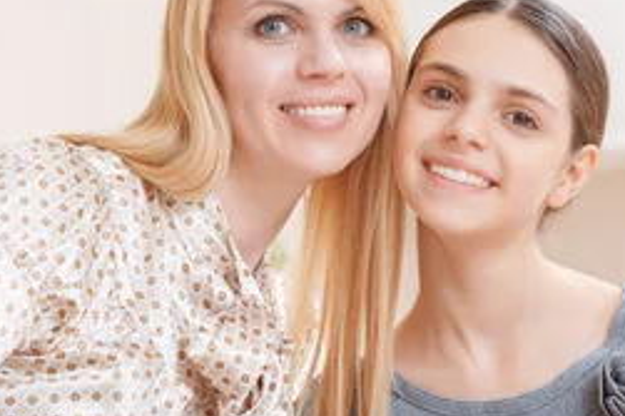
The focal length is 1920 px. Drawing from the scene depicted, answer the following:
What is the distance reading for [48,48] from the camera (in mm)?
4319

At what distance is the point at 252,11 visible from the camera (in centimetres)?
182

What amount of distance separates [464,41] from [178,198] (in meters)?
0.37

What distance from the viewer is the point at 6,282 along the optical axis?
1.49 meters

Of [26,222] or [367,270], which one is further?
[367,270]

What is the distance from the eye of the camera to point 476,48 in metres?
1.92

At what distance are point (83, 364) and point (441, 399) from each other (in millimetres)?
422

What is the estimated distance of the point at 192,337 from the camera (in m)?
1.73

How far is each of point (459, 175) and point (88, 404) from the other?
1.49 ft

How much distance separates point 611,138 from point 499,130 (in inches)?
100

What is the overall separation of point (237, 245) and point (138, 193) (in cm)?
17

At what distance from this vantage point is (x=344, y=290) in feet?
6.20

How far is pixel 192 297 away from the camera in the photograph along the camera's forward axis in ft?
5.76

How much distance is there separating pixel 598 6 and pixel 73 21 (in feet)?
3.96

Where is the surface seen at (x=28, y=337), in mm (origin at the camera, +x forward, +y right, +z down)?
(1571, -230, 105)

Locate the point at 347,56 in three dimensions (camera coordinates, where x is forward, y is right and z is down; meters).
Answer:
(1.83, 0.03, -0.15)

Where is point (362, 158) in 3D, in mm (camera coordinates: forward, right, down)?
(1941, 50, -50)

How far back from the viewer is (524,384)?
6.20 ft

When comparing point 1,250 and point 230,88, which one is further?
point 230,88

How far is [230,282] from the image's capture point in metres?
1.81
